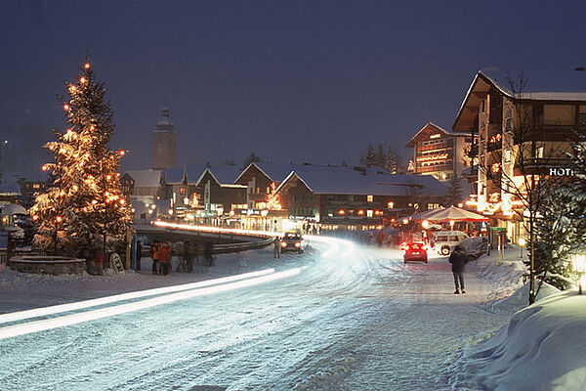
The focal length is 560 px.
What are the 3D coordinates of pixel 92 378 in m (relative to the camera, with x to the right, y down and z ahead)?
(-3.24, 2.95, 8.99)

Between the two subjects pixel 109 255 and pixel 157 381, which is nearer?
pixel 157 381

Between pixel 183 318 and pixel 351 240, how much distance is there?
46.4m

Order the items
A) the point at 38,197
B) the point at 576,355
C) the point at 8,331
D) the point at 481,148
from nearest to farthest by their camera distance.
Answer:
the point at 576,355 < the point at 8,331 < the point at 38,197 < the point at 481,148

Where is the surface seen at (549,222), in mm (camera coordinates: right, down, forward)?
(6769, 709, 14727)

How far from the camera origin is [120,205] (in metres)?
27.3

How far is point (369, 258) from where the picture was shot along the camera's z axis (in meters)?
38.5

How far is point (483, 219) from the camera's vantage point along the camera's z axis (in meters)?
45.9

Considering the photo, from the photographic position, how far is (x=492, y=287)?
72.7 feet

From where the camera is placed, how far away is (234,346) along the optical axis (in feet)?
37.6

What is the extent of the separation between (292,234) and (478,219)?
15.4 meters

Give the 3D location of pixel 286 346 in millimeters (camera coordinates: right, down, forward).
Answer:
(-131, 3113, 11508)

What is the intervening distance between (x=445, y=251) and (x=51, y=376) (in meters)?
36.8

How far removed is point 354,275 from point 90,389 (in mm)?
20189

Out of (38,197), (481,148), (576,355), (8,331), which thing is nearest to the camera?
(576,355)

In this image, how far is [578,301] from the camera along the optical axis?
378 inches

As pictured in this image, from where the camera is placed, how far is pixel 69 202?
1014 inches

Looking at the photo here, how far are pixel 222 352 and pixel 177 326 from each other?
281 centimetres

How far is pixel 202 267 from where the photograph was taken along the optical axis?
30.6 meters

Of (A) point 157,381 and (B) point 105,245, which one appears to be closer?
(A) point 157,381

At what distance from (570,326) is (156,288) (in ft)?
50.6

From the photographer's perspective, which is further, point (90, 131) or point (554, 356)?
point (90, 131)

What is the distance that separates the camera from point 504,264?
90.9 feet
